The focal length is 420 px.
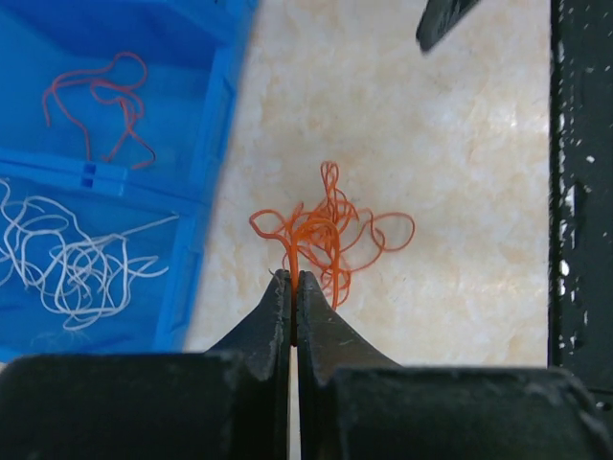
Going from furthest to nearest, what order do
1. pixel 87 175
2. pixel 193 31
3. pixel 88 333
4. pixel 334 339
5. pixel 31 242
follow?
pixel 31 242
pixel 88 333
pixel 193 31
pixel 87 175
pixel 334 339

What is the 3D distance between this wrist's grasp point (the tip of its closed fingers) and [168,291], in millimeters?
231

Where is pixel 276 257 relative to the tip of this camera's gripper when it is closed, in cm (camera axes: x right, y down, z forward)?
(-2.5, 0.7, 24.3)

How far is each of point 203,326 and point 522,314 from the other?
287 mm

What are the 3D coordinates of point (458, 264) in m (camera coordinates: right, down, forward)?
(0.133, 0.031, 0.365)

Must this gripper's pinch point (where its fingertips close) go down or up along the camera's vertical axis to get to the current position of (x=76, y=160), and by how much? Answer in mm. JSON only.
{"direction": "up", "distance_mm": 72}

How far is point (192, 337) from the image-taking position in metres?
0.399

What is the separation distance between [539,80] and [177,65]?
0.345m

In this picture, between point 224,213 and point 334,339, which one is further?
point 224,213

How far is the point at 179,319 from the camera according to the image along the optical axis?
359 millimetres

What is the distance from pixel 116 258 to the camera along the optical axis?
409 mm

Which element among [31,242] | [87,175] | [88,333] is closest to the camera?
[87,175]

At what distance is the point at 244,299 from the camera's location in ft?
1.291

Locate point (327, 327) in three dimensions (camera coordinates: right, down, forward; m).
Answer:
(0.005, 0.023, 0.099)

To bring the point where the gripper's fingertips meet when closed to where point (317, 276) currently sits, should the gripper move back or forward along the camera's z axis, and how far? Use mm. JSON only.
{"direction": "forward", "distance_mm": 234}

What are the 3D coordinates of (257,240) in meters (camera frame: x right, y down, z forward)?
(-0.048, 0.010, 0.397)

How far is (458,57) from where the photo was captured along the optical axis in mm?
381

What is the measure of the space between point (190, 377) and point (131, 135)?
44.2 cm

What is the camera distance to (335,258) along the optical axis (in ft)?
1.252

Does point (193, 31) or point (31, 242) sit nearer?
point (193, 31)

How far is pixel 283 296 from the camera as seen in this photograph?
12.3 centimetres

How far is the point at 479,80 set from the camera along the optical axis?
1.232 feet

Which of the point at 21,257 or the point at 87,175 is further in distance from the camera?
the point at 21,257

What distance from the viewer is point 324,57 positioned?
1.317ft

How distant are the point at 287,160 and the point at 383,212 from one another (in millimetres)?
103

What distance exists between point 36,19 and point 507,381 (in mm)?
485

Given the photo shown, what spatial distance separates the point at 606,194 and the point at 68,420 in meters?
0.418
